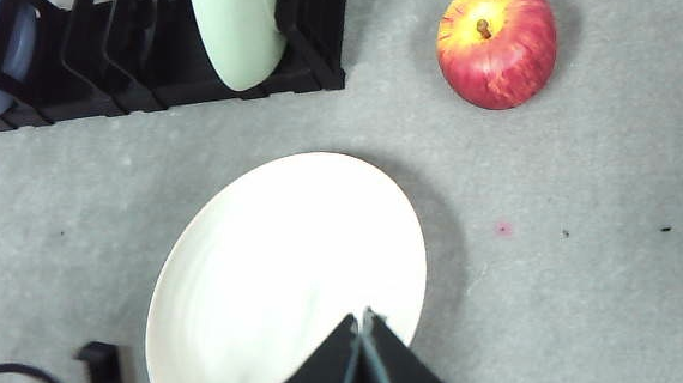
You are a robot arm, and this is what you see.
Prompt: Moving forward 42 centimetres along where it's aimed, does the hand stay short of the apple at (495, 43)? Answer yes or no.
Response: No

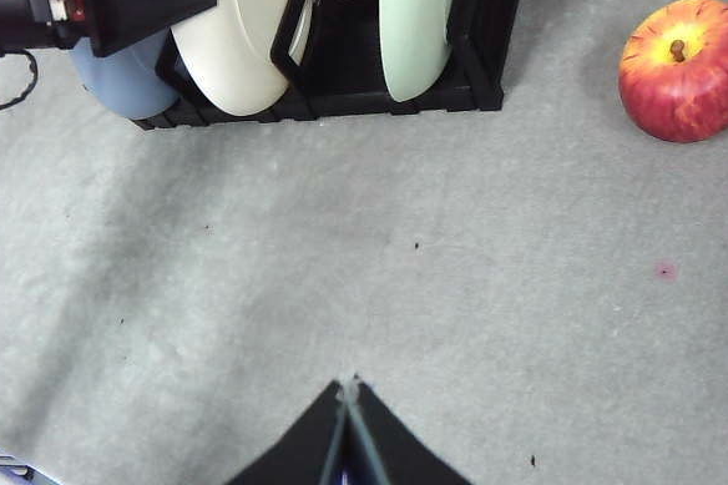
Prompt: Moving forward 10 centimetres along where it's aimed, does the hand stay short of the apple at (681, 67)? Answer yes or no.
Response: Yes

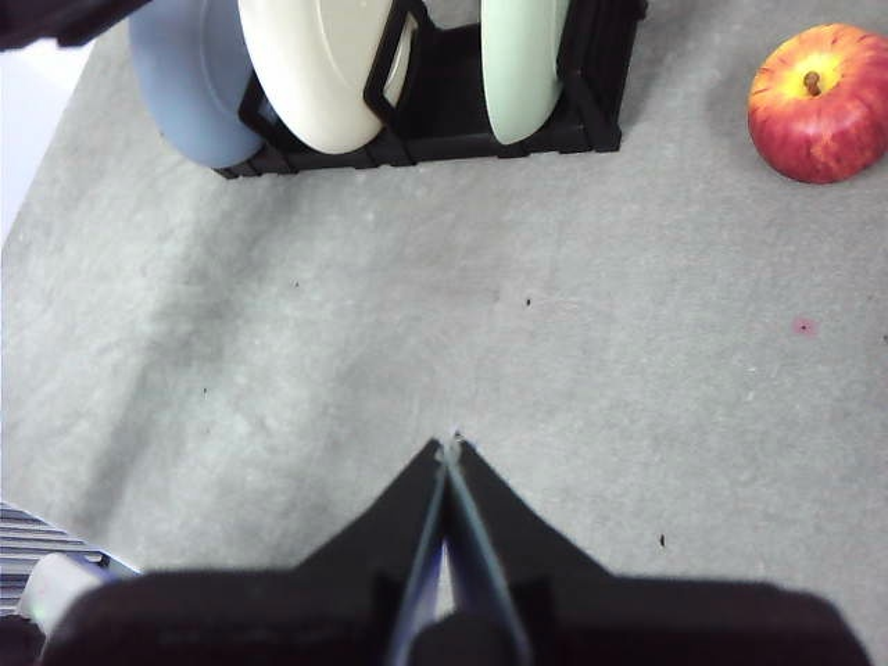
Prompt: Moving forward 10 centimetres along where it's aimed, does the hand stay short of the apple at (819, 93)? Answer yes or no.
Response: Yes

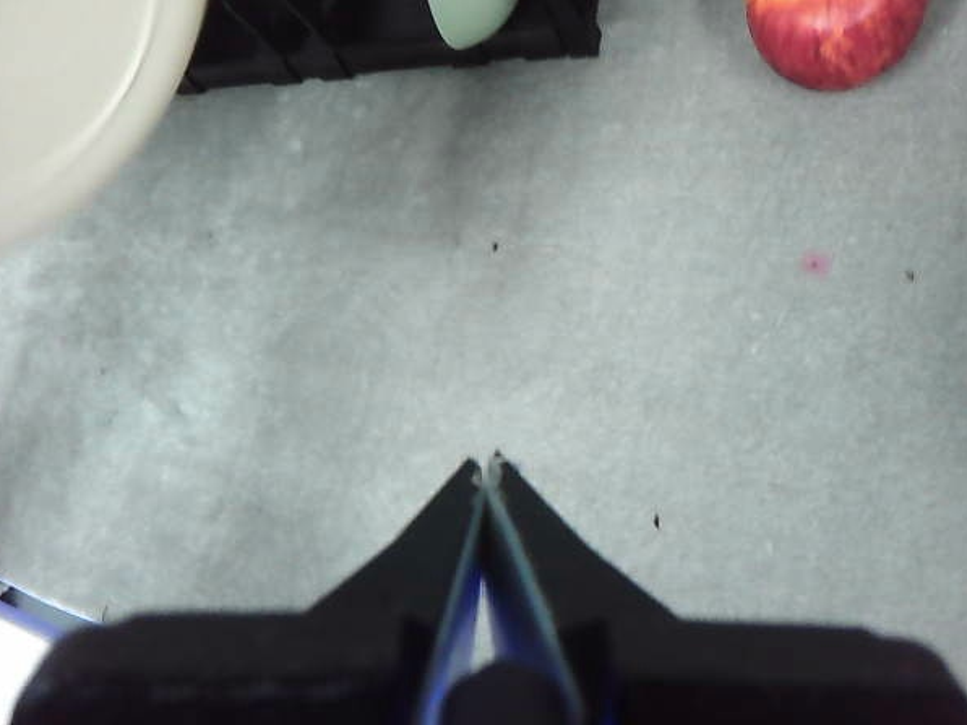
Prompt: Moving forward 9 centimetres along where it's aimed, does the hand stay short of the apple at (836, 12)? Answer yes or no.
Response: Yes

